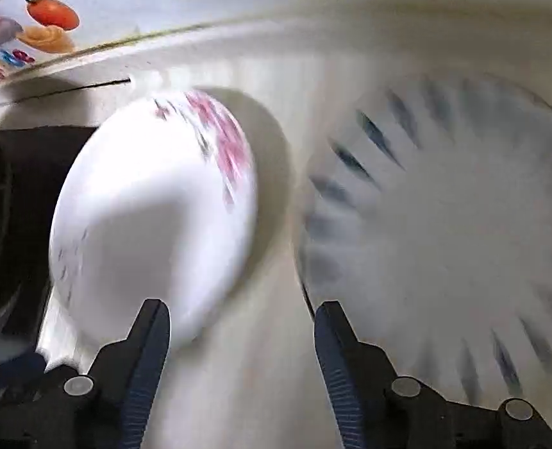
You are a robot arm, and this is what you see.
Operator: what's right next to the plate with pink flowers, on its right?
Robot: a plate with blue-grey marks around its rim
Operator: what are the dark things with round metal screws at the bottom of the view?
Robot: gripper fingers
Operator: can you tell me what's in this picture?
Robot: a blurry wrist-camera view of two patterned plates side by side on a pale surface, with dark gripper fingers along the bottom edge.
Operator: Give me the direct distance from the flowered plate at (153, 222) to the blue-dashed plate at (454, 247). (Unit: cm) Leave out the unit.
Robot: 20.8
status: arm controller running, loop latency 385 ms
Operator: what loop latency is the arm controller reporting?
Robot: 385 ms
